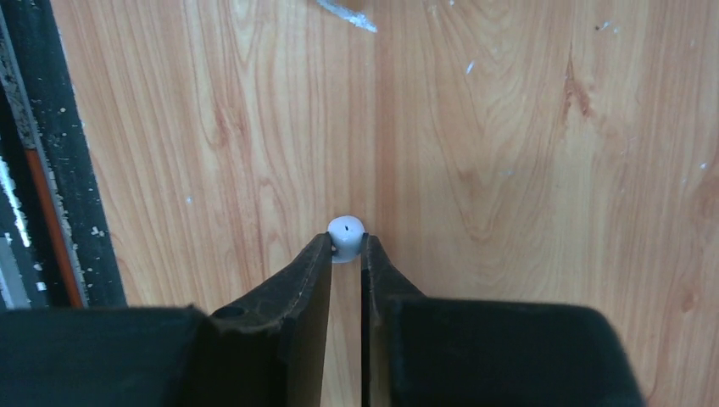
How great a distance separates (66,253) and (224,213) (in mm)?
94

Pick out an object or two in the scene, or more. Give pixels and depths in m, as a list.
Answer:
- thin white fleck (348,15): 0.139 m

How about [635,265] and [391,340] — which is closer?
[391,340]

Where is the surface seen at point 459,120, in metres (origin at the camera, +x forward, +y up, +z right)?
(0.148, 0.033, 0.042)

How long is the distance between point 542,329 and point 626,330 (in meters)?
0.18

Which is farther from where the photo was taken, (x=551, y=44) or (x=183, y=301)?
(x=183, y=301)

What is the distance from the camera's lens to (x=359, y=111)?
0.15 meters

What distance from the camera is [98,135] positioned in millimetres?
151

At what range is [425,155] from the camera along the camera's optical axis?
0.15m

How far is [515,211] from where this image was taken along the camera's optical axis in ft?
0.51

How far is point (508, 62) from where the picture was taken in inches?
5.58

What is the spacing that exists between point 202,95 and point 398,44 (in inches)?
3.20

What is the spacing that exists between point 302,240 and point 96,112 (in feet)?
0.33

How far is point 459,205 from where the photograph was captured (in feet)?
0.51

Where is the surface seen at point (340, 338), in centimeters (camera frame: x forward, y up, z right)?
(17.4, -6.6, -0.7)

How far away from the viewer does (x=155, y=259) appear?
0.17 meters

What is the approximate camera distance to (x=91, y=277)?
18.8 cm

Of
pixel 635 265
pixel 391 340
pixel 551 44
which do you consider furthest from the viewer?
pixel 635 265
